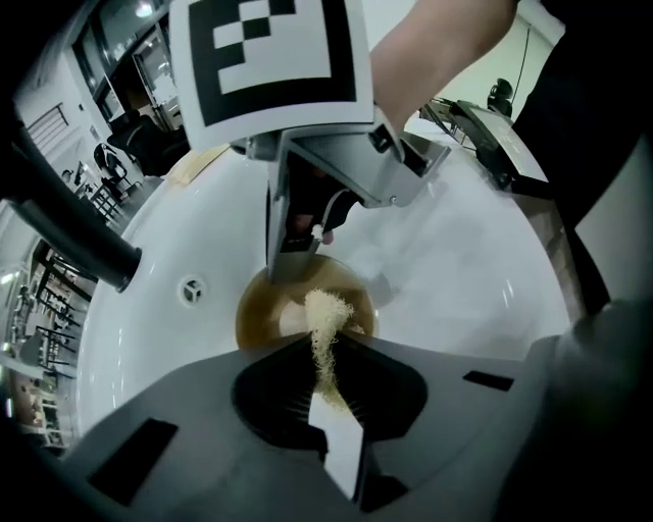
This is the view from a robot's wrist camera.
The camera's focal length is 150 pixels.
What's the camera depth reading for point (x=218, y=199)?
The camera sees point (x=218, y=199) at a depth of 142 millimeters.
How far away does point (x=235, y=255) sit from the point where this was shot?
In camera coordinates, point (x=235, y=255) has a depth of 140 millimeters.
Report the depth value at point (x=211, y=345).
Relative to the camera, point (x=211, y=345) sits at a depth of 106 millimeters.
Give me the depth of point (x=232, y=314).
Relative to the camera, point (x=232, y=314) sits at a depth of 130 millimeters.
What is the distance between the camera and point (x=295, y=240)?
From the lens, point (x=295, y=240) is about 114 millimeters away.
Am I right that point (x=196, y=337) is closer to the camera than point (x=218, y=304), or not?
yes
